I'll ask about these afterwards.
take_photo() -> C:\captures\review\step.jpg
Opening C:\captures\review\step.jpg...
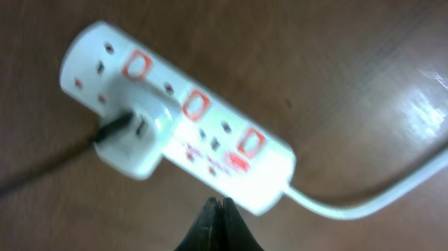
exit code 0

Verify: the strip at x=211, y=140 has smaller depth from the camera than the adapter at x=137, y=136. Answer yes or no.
no
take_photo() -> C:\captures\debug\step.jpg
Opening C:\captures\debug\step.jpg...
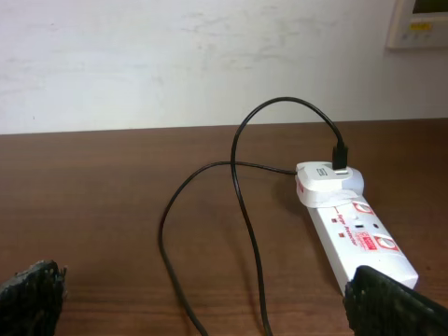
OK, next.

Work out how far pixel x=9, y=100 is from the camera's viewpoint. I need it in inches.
22.5 inches
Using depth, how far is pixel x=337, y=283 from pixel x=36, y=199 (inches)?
15.6 inches
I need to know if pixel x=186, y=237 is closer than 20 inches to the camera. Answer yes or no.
yes
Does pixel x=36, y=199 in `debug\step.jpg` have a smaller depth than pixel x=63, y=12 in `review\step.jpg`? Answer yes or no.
no
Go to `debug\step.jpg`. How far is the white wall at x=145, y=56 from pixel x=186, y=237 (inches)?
14.3 inches
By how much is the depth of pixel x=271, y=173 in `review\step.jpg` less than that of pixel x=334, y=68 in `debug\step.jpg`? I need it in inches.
15.4 inches
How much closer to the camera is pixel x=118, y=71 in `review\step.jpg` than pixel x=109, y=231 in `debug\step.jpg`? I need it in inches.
7.1 inches
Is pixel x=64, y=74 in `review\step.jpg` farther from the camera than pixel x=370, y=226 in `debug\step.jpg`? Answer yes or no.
no
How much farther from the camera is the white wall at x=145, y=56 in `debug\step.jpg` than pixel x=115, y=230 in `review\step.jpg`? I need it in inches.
11.4 inches
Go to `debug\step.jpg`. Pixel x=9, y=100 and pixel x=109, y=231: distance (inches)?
16.3 inches
